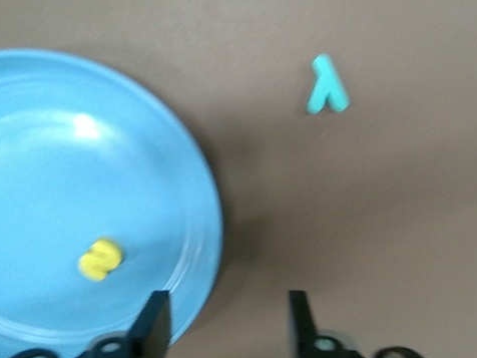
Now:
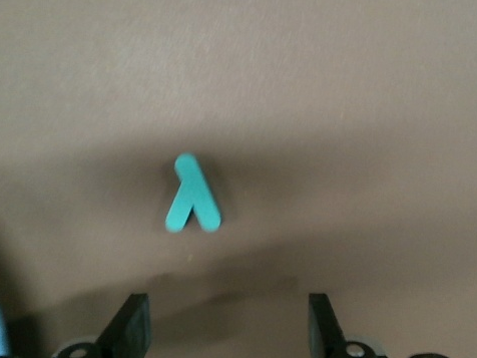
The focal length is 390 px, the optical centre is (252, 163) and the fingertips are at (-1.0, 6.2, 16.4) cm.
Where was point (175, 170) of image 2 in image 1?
[313, 67]
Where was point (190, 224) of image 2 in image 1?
[325, 107]
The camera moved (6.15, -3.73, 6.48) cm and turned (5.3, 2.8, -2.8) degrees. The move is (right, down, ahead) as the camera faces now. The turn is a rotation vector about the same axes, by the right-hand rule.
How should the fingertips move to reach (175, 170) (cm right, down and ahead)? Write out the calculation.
In image 1: (313, 67)
Lens distortion: small
Without the rotation = (313, 67) rotated by (-5.3, -2.8, 2.8) degrees = (296, 108)
Parallax in x = 296 − 175 = 121 px
Pixels from centre = 296 − 252 = 44 px
Depth = (focal length × move right − pixels from centre × move ahead) ÷ parallax = (390 × 6.15 − 44 × 6.48) ÷ 121 = (2398.5 − 285.12) ÷ 121 = 2113.38 ÷ 121 = 17.5 cm
Right of the camera = (x − centre x) × depth ÷ focal length = (175 − 252) × 17.5 ÷ 390 = -3.5 cm
Down from the camera = (y − centre y) × depth ÷ focal length = (170 − 163) × 17.5 ÷ 390 = 0.3 cm
From the fingertips = (right, down, depth) − fingertips = (-3.5, 0.3, 17.5) − (-1.0, 6.2, 16.4) = (-2.5, -5.9, 1.1) cm
Between the fingers? no
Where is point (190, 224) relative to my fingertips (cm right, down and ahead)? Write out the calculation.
In image 1: (325, 107)
Lens distortion: small
Without the rotation = (325, 107) rotated by (-5.3, -2.8, 2.8) degrees = (307, 147)
Parallax in x = 307 − 190 = 117 px
Pixels from centre = 307 − 252 = 55 px
Depth = (focal length × move right − pixels from centre × move ahead) ÷ parallax = (390 × 6.15 − 55 × 6.48) ÷ 117 = (2398.5 − 356.4) ÷ 117 = 2042.1 ÷ 117 = 17.5 cm
Right of the camera = (x − centre x) × depth ÷ focal length = (190 − 252) × 17.5 ÷ 390 = -2.8 cm
Down from the camera = (y − centre y) × depth ÷ focal length = (224 − 163) × 17.5 ÷ 390 = 2.7 cm
From the fingertips = (right, down, depth) − fingertips = (-2.8, 2.7, 17.5) − (-1.0, 6.2, 16.4) = (-1.8, -3.5, 1.1) cm
Between the fingers? no
